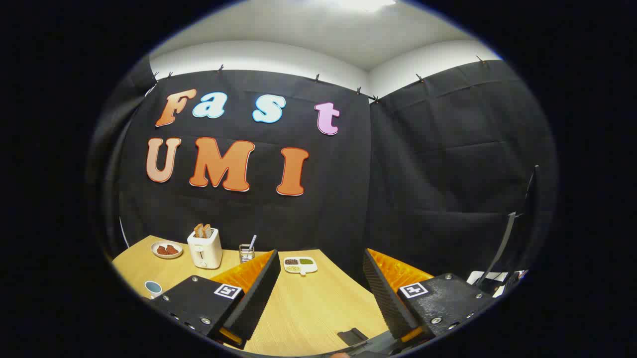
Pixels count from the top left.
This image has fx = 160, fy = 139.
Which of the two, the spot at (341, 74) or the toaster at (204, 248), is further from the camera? the spot at (341, 74)
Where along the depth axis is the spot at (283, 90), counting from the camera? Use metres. Roughly 0.926 metres.
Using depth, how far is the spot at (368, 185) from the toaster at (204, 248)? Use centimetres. That's roughly 106.3 centimetres.
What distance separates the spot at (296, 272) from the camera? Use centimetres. Depth: 63.1 centimetres.
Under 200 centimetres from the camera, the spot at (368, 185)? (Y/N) Y
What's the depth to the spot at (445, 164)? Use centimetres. About 65.2 centimetres from the camera.
